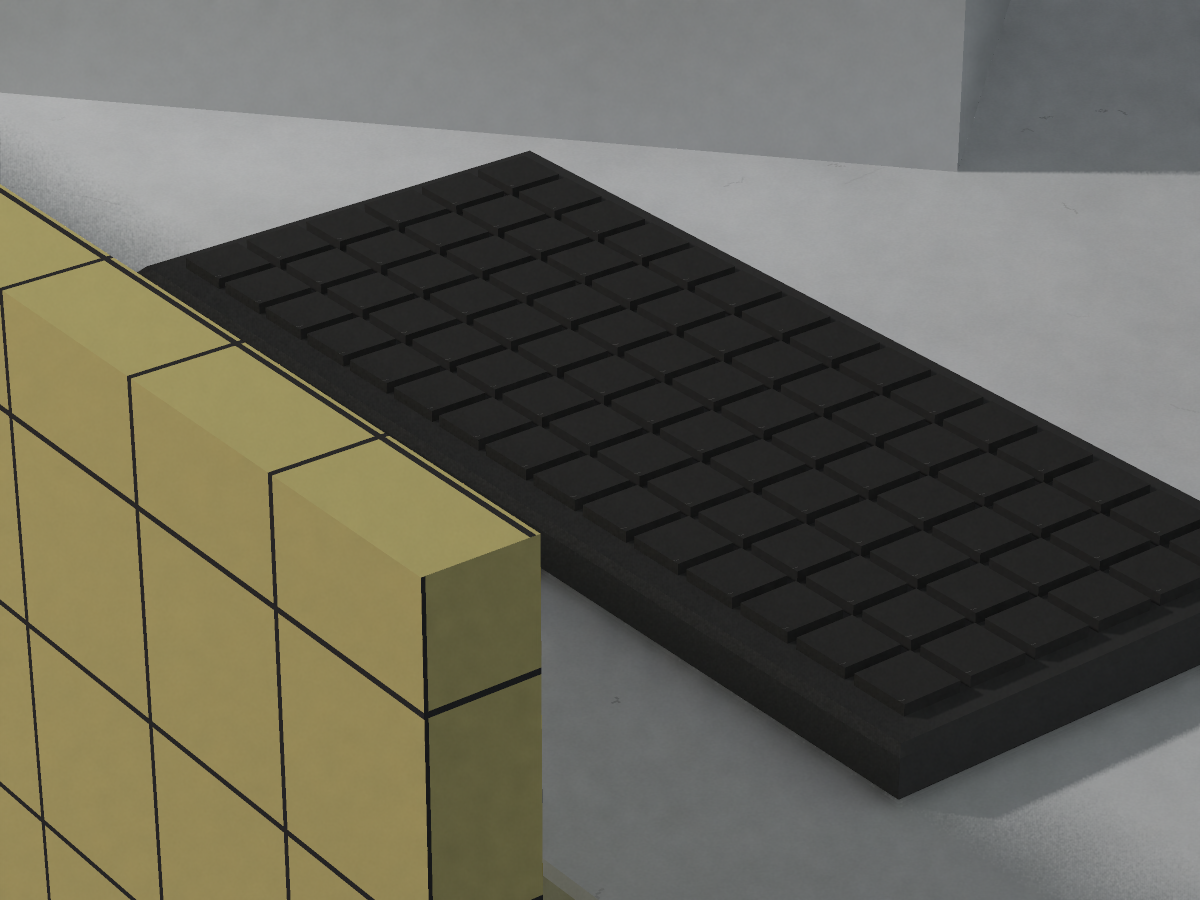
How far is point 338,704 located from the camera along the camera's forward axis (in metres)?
0.539

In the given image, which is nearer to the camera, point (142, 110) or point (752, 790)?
point (752, 790)

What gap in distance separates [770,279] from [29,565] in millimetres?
411

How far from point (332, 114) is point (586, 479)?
268mm

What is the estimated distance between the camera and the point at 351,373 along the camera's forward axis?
0.944 m

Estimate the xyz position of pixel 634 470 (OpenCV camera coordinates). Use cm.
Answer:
(0.8, 0.5, 89.3)

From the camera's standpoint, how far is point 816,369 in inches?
37.11

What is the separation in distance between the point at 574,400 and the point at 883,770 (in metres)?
0.164

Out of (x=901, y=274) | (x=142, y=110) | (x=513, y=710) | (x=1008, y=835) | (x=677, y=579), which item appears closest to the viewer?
(x=513, y=710)

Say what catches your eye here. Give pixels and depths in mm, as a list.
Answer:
- keyboard [732,463]: 896 mm

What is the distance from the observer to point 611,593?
86.1 centimetres

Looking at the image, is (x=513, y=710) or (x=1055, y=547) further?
(x=1055, y=547)

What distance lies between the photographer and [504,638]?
20.62 inches

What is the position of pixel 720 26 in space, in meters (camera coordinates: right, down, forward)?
(0.034, -0.121, 1.084)

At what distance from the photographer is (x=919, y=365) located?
0.942 meters

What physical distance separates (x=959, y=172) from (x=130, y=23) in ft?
0.815

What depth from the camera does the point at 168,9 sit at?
3.667 feet

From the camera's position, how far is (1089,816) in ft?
2.602
